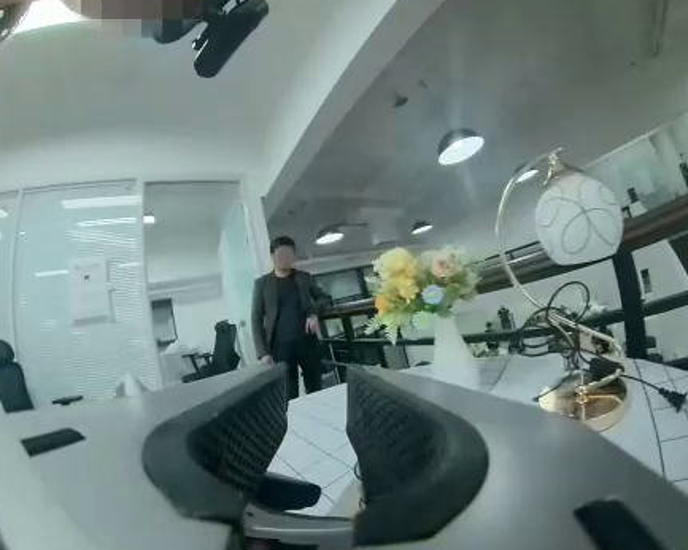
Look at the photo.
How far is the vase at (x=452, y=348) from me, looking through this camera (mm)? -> 478 mm
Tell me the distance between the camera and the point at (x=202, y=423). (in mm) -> 56 mm
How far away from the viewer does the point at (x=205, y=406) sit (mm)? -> 63 mm
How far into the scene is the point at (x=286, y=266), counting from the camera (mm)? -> 1605 mm
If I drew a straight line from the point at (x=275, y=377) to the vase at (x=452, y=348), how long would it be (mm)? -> 474 mm
